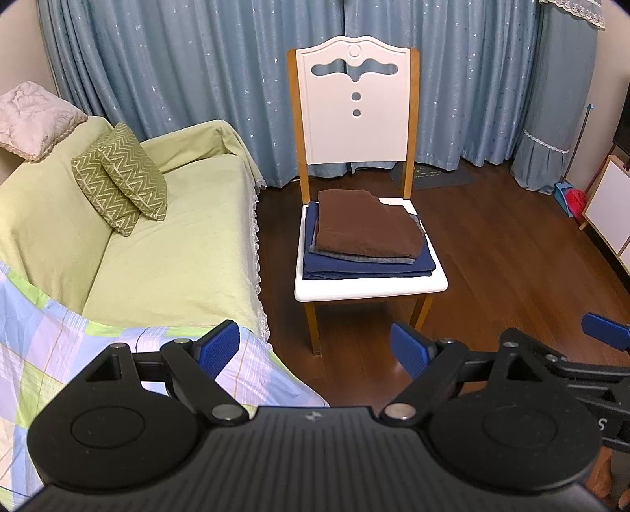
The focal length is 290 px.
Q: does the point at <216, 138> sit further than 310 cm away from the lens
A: Nope
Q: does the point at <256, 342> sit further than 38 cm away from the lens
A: Yep
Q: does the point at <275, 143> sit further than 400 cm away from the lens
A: Nope
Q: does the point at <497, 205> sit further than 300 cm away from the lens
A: Nope
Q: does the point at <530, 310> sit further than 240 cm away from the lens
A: Nope
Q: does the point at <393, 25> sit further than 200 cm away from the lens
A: Nope
